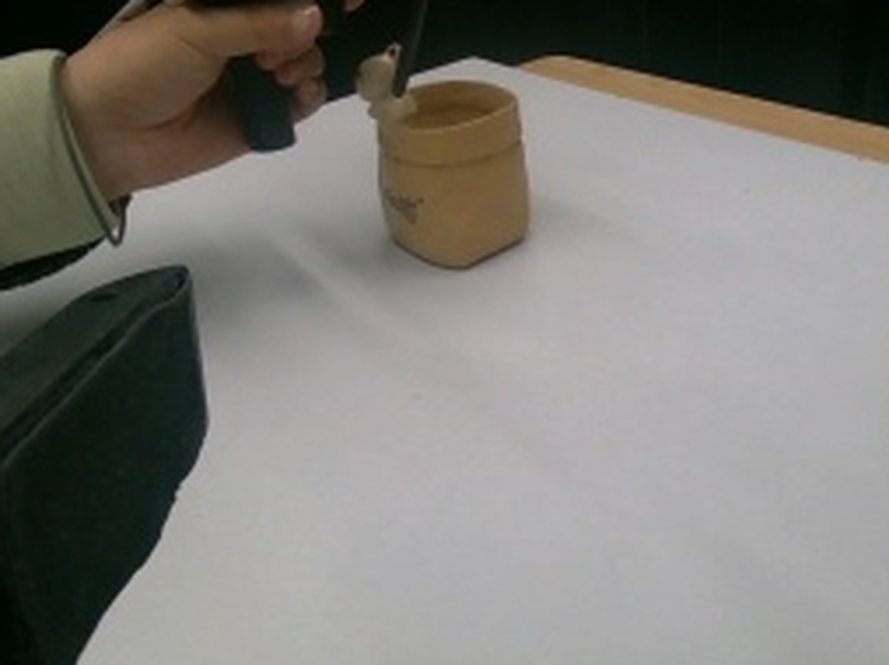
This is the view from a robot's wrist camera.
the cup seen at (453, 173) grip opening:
0.074 metres
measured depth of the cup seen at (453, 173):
0.371 metres
